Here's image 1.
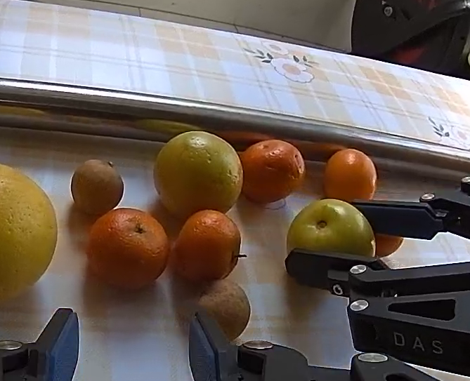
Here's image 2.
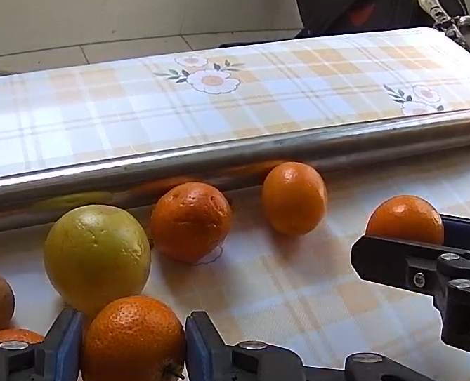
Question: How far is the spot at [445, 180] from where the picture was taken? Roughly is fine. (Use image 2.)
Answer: Maybe 0.35 m.

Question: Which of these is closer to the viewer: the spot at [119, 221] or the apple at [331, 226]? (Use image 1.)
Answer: The spot at [119, 221].

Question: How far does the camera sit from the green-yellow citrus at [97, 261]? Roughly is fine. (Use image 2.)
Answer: Depth: 0.21 m.

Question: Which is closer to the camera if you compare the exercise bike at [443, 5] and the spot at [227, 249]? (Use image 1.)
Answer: The spot at [227, 249] is closest.

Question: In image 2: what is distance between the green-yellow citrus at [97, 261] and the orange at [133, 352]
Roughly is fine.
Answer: Around 0.09 m.

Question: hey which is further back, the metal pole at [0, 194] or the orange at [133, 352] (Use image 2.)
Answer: I think the metal pole.

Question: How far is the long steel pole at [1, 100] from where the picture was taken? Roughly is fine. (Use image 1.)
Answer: It's about 0.26 m away.

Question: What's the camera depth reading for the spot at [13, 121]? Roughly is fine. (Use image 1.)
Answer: Close to 0.27 m.

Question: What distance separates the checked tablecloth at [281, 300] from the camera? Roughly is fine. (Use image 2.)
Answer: The checked tablecloth at [281, 300] sits about 0.25 m away.

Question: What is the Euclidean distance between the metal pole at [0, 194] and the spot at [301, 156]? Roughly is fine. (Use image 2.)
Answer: 0.17 m or so.

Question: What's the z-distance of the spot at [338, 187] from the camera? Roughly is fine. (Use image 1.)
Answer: The spot at [338, 187] sits about 0.33 m away.

